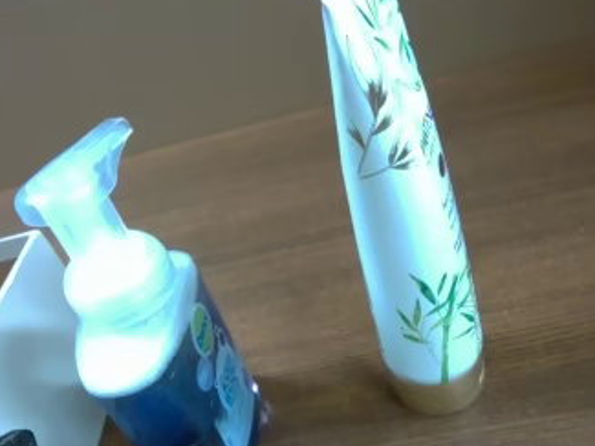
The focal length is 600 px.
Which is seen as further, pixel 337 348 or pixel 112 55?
pixel 112 55

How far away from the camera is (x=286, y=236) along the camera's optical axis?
444 millimetres

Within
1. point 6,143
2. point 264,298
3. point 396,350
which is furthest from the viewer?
point 6,143

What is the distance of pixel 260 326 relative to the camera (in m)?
0.373

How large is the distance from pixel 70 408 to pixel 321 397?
0.130 m

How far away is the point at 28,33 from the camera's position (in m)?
0.581

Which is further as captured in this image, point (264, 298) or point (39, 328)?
point (264, 298)

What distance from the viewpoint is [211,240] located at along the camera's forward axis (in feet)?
1.536

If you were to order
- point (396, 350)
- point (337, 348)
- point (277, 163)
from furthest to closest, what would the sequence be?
point (277, 163)
point (337, 348)
point (396, 350)

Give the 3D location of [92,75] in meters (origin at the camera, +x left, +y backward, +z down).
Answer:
(0.200, -0.605, -0.144)

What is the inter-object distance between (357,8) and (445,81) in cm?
43.8

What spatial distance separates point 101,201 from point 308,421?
0.159m

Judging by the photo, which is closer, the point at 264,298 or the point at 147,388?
the point at 147,388

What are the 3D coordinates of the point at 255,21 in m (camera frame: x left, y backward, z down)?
(0.038, -0.577, -0.192)

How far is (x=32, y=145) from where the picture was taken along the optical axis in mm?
645

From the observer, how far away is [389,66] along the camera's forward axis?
0.184 meters

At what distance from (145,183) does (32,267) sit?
0.888ft

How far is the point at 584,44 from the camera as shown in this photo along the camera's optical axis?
0.570 m

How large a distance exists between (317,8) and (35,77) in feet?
0.929

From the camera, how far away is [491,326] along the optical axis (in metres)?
0.318

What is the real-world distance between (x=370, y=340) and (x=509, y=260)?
101mm

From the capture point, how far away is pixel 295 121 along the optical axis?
0.604m

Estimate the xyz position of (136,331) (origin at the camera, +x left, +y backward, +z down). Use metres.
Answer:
(0.060, -0.228, 0.041)
